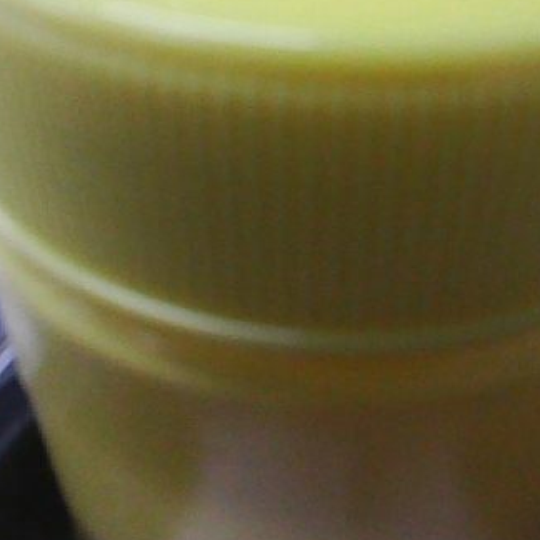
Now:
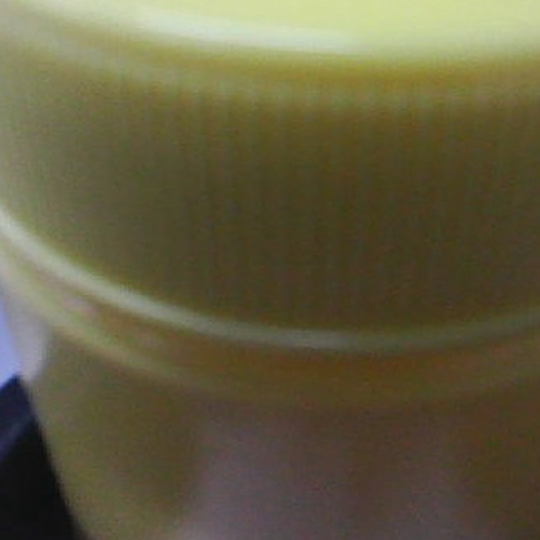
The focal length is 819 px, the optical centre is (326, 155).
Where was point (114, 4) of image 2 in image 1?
moved
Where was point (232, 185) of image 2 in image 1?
moved
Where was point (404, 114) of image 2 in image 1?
moved
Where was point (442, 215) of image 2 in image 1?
moved
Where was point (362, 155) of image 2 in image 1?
moved
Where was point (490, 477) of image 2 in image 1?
on the gripper
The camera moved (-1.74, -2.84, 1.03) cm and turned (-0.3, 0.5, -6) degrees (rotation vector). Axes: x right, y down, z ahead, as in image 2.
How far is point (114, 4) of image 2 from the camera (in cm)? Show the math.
In image 1: it moved, so can't triangulate
Depth ≈ 3.9 cm
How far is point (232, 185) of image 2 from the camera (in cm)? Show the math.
In image 1: it moved, so can't triangulate
Depth ≈ 3.6 cm
